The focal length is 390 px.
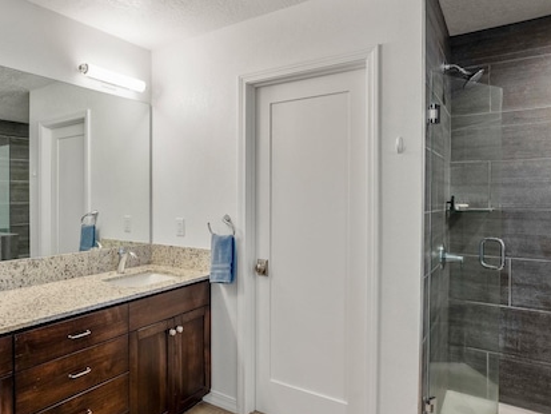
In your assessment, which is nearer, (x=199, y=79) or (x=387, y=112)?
(x=387, y=112)

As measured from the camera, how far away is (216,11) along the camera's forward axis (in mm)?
2338

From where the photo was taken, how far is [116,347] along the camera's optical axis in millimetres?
1944

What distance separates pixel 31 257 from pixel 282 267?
1519 mm

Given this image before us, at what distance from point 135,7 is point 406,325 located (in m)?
2.31

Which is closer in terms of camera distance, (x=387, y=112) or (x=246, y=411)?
(x=387, y=112)

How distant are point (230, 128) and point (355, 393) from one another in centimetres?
175

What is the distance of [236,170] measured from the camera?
2.53 m

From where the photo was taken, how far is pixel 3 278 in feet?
6.51

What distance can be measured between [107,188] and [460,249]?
2.38 metres

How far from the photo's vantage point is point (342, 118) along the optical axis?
7.55ft

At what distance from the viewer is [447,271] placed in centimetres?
257

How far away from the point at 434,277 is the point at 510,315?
0.91 m

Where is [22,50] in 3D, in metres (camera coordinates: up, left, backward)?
(0.89, 1.43, -2.03)

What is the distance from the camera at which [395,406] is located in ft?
6.83

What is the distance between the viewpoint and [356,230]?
2.28 metres

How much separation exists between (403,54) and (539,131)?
1.27 metres

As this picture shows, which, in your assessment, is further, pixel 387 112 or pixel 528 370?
pixel 528 370

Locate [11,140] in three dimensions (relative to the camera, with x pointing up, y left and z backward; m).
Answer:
(0.38, 1.53, -2.08)

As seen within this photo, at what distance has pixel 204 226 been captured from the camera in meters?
2.68

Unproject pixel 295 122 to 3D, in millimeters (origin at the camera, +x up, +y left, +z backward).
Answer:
(525, -110, -2444)
